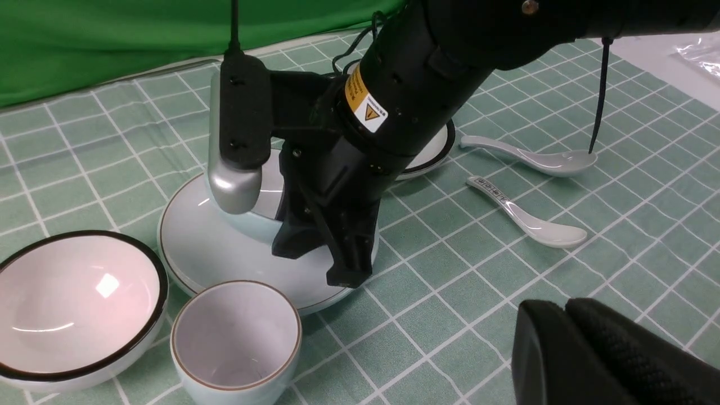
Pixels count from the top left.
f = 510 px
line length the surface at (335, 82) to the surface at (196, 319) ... 0.164 metres
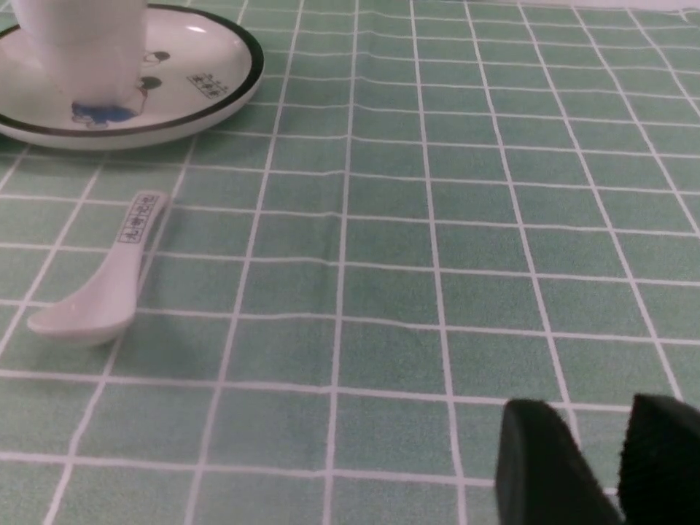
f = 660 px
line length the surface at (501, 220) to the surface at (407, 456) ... 0.161 metres
